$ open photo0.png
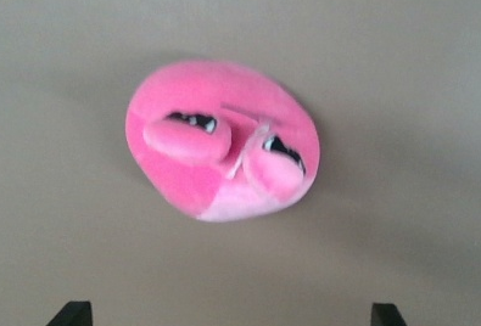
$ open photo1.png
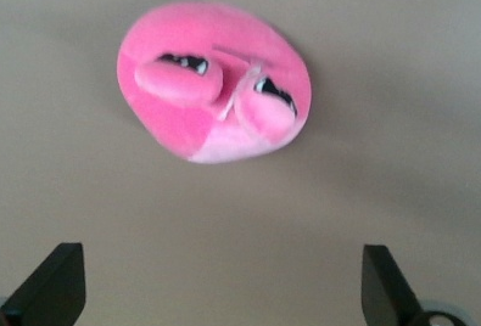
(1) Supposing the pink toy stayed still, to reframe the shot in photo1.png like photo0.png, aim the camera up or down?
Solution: Up
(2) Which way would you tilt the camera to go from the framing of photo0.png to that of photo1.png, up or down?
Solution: Down
